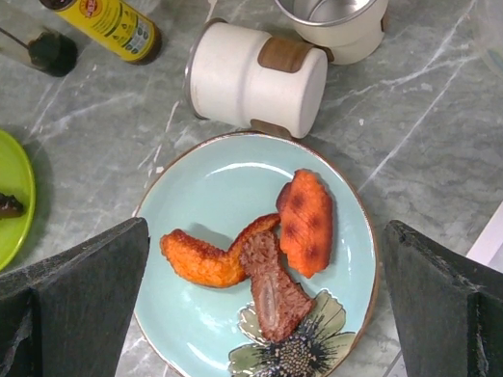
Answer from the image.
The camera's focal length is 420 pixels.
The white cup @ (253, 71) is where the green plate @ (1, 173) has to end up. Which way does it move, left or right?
right
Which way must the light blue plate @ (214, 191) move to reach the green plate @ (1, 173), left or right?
left
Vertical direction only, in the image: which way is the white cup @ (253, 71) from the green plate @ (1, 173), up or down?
up
